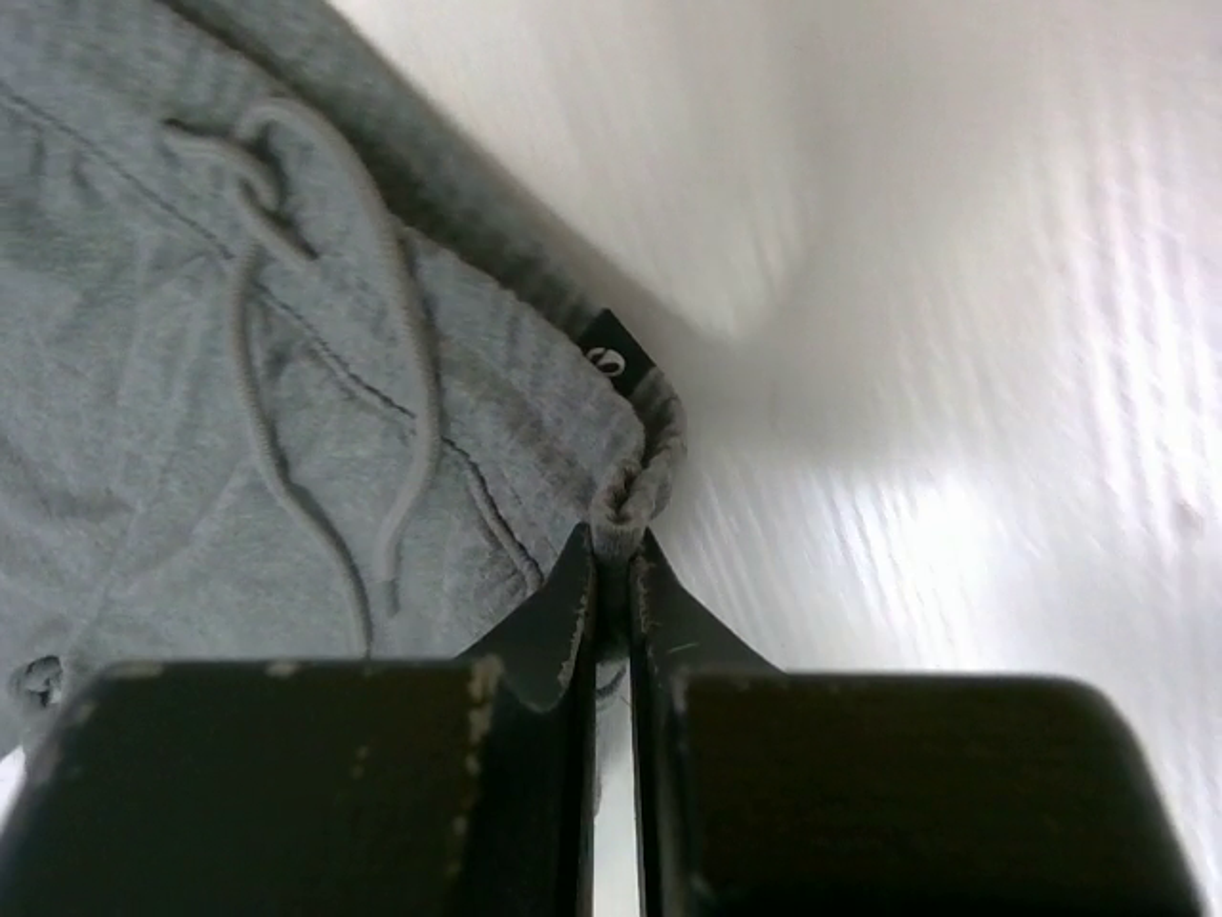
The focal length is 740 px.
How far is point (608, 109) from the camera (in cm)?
16.7
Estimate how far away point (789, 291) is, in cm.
16.4
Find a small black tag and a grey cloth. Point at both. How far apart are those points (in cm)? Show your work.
Small black tag: at (608, 344), depth ≈ 17.8 cm
Grey cloth: at (155, 543), depth ≈ 27.2 cm
Gap in the image plane ≈ 18.1 cm
Depth gap = 27.2 - 17.8 = 9.4 cm
Straight-line distance = √(gap in the image plane² + depth gap²) = √(18.1² + 9.4²) = 20.4 cm
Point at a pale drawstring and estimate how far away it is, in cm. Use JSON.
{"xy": [252, 186], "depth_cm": 20.9}
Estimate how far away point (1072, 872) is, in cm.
3.0
